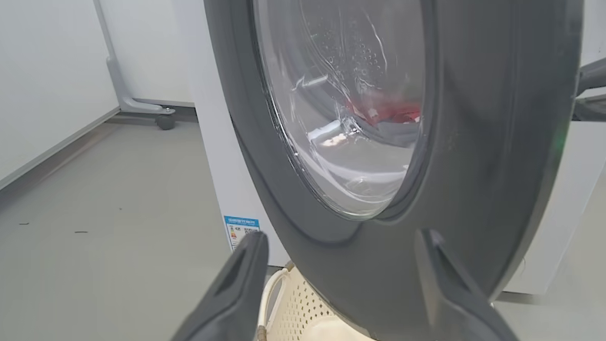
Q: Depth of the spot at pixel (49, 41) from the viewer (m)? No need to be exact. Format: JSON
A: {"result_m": 0.94}
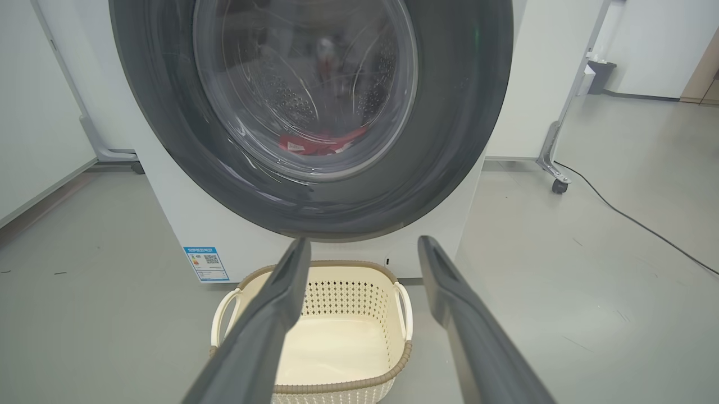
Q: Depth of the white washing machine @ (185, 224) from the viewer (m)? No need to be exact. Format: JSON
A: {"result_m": 0.46}
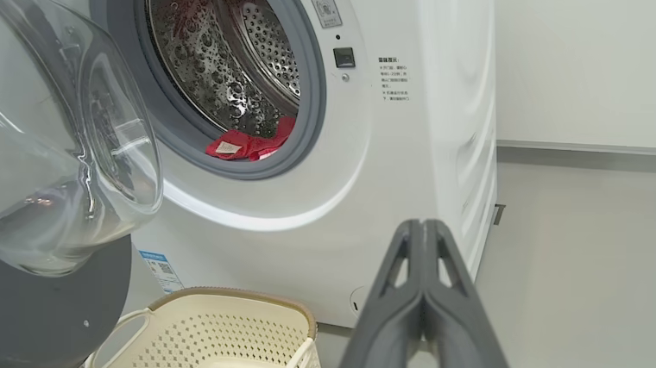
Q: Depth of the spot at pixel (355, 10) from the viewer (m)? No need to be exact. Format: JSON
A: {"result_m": 0.42}
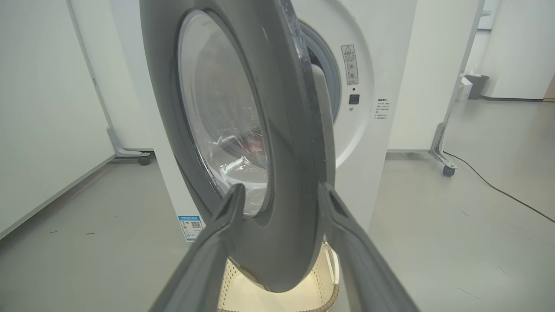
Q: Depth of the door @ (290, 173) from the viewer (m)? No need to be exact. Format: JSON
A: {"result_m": 0.12}
